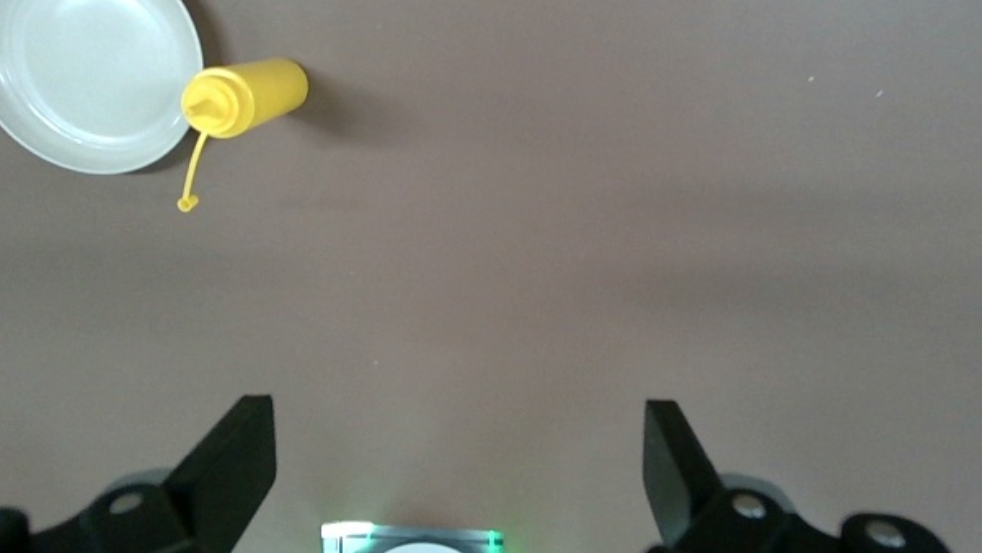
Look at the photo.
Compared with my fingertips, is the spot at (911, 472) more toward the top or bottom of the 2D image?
The spot at (911, 472) is nearer the bottom of the 2D image than the fingertips.
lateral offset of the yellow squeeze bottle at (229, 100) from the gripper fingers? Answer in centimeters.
For the yellow squeeze bottle at (229, 100): 17 centimeters left.
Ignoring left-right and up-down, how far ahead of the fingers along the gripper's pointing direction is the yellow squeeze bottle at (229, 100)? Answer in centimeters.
Still 26 centimeters.
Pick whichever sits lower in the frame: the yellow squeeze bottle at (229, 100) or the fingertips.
In the frame, the fingertips appear lower than the yellow squeeze bottle at (229, 100).
